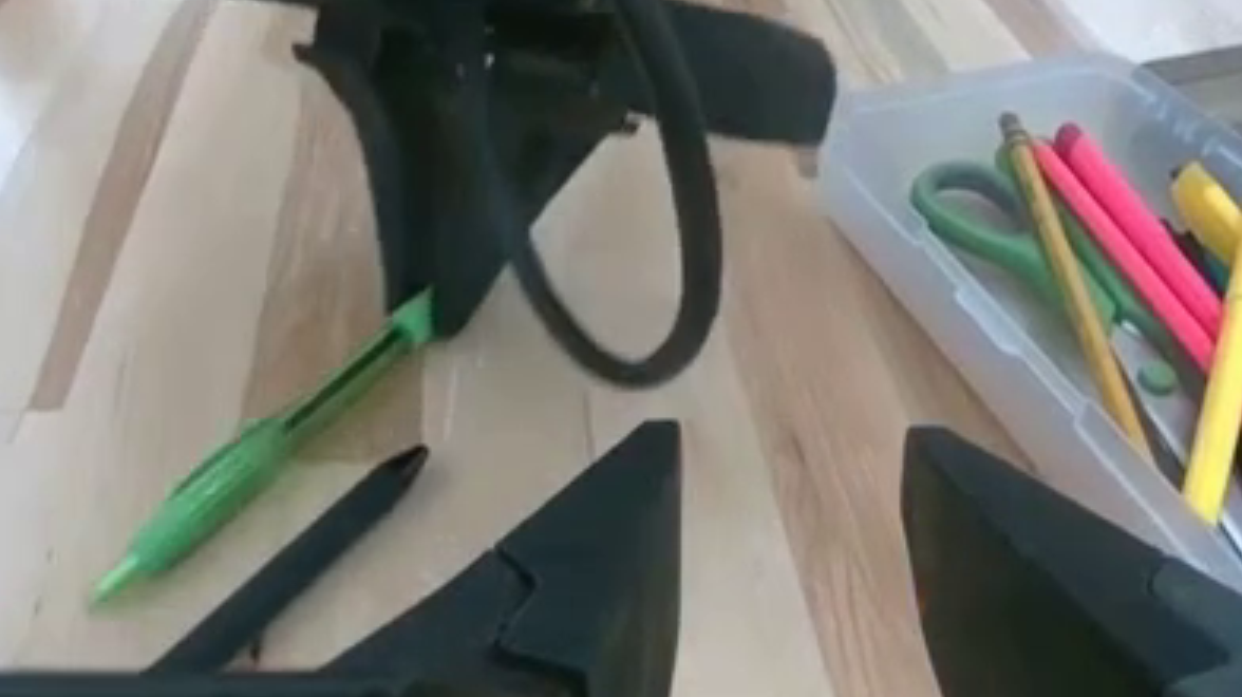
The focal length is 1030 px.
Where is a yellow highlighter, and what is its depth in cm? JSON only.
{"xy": [1208, 210], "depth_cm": 32.4}
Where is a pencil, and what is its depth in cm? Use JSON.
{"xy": [1047, 213], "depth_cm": 32.9}
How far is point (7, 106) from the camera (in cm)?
36.3
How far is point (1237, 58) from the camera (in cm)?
41.6
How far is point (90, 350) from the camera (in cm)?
27.7
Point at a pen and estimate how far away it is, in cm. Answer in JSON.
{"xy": [223, 486], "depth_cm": 23.8}
